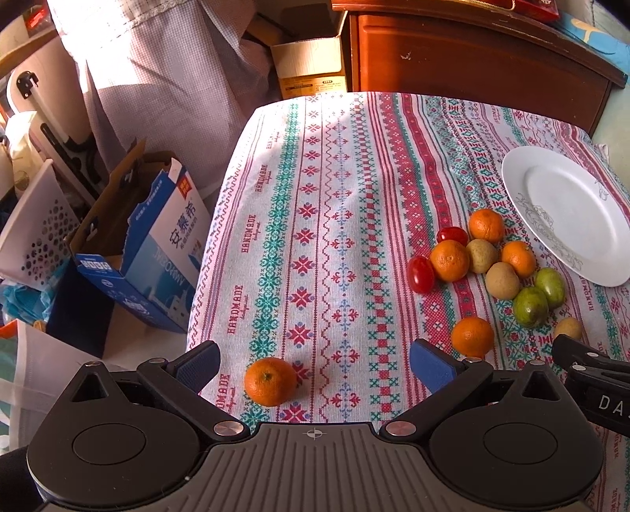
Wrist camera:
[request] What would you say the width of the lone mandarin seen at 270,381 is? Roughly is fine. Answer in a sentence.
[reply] The true width of the lone mandarin seen at 270,381 is 3 centimeters.
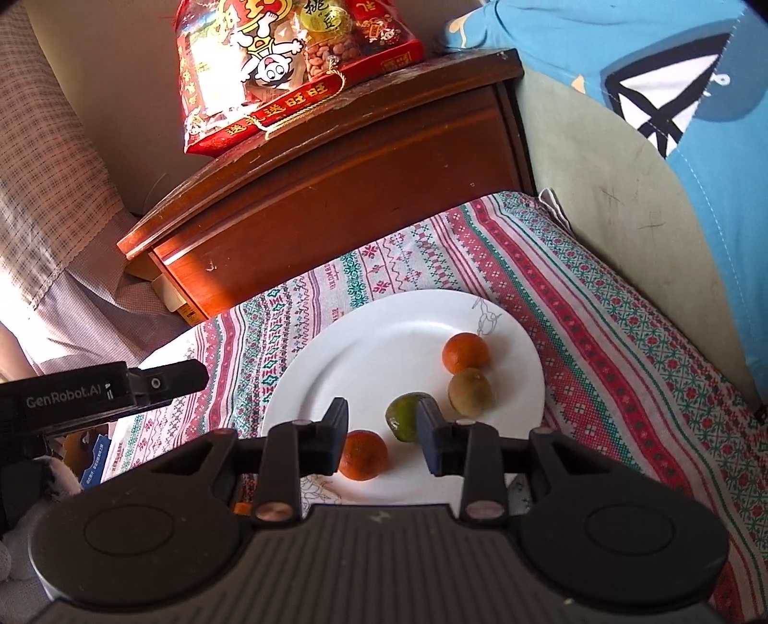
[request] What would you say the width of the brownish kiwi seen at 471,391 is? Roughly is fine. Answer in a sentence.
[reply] The true width of the brownish kiwi seen at 471,391 is 3 centimeters.
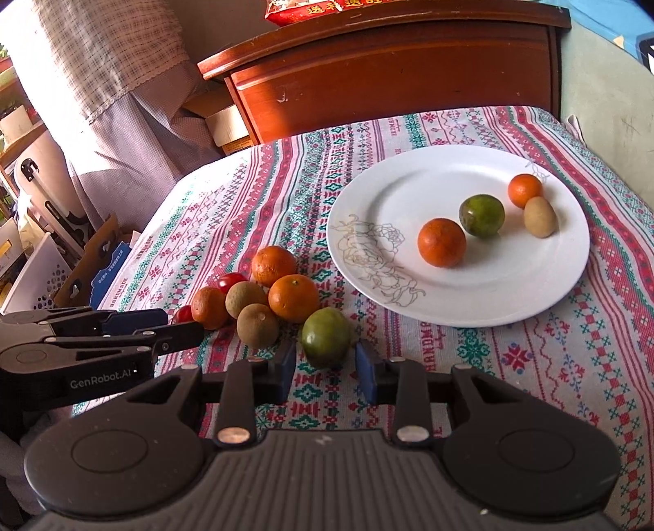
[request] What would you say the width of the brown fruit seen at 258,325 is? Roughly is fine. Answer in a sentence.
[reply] The true width of the brown fruit seen at 258,325 is 3 centimeters.
